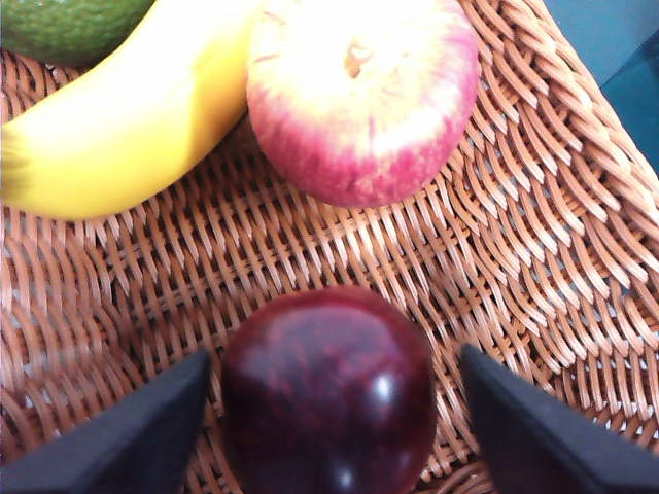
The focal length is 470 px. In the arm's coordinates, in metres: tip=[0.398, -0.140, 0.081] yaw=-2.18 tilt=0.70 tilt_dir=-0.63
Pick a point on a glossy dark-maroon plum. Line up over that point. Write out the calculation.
Glossy dark-maroon plum: at (327, 396)
Spot straight below the gripper: (341, 359)
Gap right in the picture ≈ -0.003 m
Gap up in the picture ≈ -0.009 m
Picture right, in the arm's axes = (cos(yaw), sin(yaw)) = (cos(-2.18), sin(-2.18)) = (-0.572, -0.820)
Picture up, in the arm's axes = (-sin(yaw), cos(yaw)) = (0.820, -0.572)
Move = gap right × picture right + gap up × picture up = -0.003 × (-0.572, -0.820) + (-0.009) × (0.820, -0.572) = (-0.006, 0.008) m
New position = tip + move = (0.398, -0.140) + (-0.006, 0.008) = (0.392, -0.132) m
Length of the move = √((-0.006)² + 0.008²) = 0.010 m
Lined up before the move (within 0.02 m)? 0.010 < 0.02, so yes
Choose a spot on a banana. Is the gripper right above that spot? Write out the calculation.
Banana: at (115, 136)
Spot straight below the gripper: (341, 359)
Gap right in the picture ≈ -0.061 m
Gap up in the picture ≈ 0.058 m
Picture right, in the arm's axes = (cos(yaw), sin(yaw)) = (cos(-2.18), sin(-2.18)) = (-0.572, -0.820)
Picture up, in the arm's axes = (-sin(yaw), cos(yaw)) = (0.820, -0.572)
Move = gap right × picture right + gap up × picture up = -0.061 × (-0.572, -0.820) + 0.058 × (0.820, -0.572) = (0.082, 0.017) m
New position = tip + move = (0.398, -0.140) + (0.082, 0.017) = (0.480, -0.123) m
Length of the move = √(0.082² + 0.017²) = 0.084 m
Lined up (within 0.02 m)? 0.084 ≥ 0.02, so no
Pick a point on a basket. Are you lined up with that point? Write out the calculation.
Basket: at (522, 256)
Spot straight below the gripper: (341, 359)
Gap right in the picture ≈ 0.064 m
Gap up in the picture ≈ 0.037 m
Picture right, in the arm's axes = (cos(yaw), sin(yaw)) = (cos(-2.18), sin(-2.18)) = (-0.572, -0.820)
Picture up, in the arm's axes = (-sin(yaw), cos(yaw)) = (0.820, -0.572)
Move = gap right × picture right + gap up × picture up = 0.064 × (-0.572, -0.820) + 0.037 × (0.820, -0.572) = (-0.006, -0.074) m
New position = tip + move = (0.398, -0.140) + (-0.006, -0.074) = (0.392, -0.214) m
Length of the move = √((-0.006)² + (-0.074)²) = 0.074 m
Lined up (within 0.02 m)? 0.074 ≥ 0.02, so no
